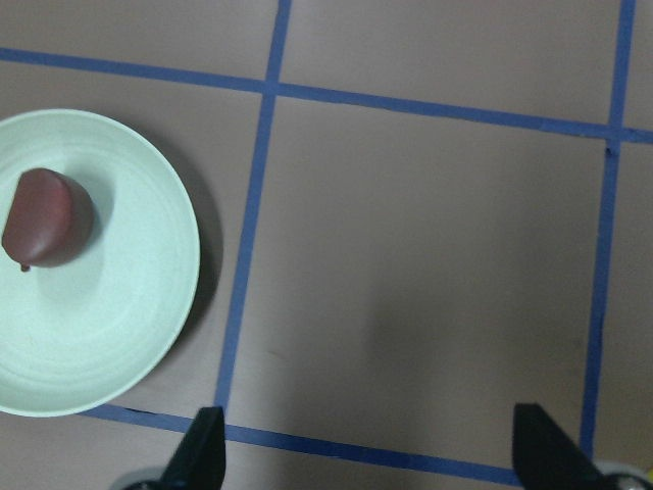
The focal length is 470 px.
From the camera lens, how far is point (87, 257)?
0.330m

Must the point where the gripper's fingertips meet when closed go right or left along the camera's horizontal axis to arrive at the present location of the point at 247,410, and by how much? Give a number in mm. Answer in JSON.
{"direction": "left", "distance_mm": 68}

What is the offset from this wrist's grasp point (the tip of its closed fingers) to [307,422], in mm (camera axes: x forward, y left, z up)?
(154, 27, -60)

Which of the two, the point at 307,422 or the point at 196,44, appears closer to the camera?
the point at 307,422

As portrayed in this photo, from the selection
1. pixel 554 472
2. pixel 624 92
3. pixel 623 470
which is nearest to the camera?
pixel 554 472

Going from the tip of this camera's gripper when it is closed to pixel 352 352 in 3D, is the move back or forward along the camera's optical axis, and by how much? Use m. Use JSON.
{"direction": "forward", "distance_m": 0.158}

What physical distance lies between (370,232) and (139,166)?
168 millimetres

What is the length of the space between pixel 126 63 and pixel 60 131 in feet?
0.226

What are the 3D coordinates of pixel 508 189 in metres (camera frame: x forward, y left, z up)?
(0.328, -0.123, 0.038)

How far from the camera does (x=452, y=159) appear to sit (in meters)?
0.332

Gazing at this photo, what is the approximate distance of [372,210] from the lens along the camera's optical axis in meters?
0.330

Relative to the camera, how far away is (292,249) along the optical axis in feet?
1.077

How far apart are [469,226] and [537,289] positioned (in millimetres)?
62

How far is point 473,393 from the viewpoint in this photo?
0.313 meters

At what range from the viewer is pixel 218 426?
0.453 feet

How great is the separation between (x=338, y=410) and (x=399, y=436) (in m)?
0.043

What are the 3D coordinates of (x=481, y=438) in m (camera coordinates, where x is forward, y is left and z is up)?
(0.309, -0.099, -0.128)

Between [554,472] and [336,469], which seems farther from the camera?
[336,469]

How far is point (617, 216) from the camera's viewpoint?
12.72 inches

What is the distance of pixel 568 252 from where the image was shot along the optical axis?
1.055 feet

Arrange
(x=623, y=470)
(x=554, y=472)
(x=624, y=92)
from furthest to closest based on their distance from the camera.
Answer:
1. (x=624, y=92)
2. (x=623, y=470)
3. (x=554, y=472)

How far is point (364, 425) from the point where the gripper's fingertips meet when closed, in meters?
0.165

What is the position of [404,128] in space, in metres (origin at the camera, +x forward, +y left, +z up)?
(0.336, -0.052, 0.083)

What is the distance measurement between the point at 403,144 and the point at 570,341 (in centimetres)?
17.5

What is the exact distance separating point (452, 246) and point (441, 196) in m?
0.036

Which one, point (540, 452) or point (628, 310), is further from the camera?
point (628, 310)

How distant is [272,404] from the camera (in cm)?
31.6
